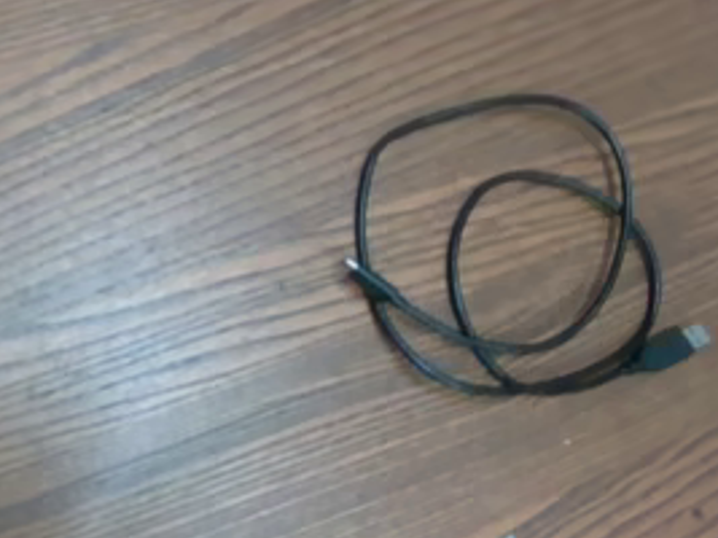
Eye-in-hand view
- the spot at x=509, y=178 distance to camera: 19 inches.
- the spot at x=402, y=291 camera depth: 17 inches.
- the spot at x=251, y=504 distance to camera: 16 inches.
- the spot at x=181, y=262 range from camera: 16 inches.
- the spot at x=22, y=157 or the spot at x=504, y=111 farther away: The spot at x=504, y=111.
